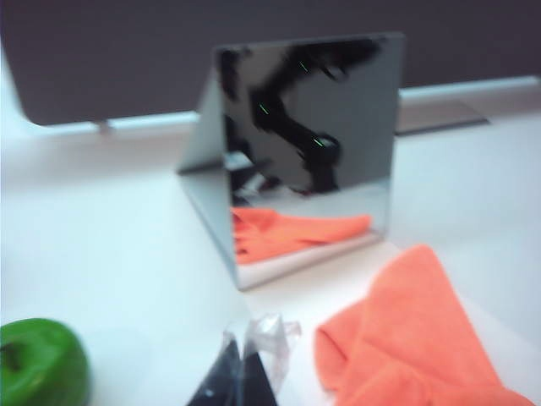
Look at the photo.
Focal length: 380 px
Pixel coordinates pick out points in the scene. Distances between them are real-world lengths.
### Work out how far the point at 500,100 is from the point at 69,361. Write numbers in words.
Nine hundred seven millimetres.

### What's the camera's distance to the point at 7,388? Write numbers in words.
Two hundred thirty-five millimetres.

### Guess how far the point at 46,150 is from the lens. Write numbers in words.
Five hundred thirty-nine millimetres.

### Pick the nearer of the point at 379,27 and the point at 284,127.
The point at 284,127.

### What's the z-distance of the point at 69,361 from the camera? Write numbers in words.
Two hundred sixty millimetres.

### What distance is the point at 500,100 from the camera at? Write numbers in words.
Eight hundred thirty-four millimetres.

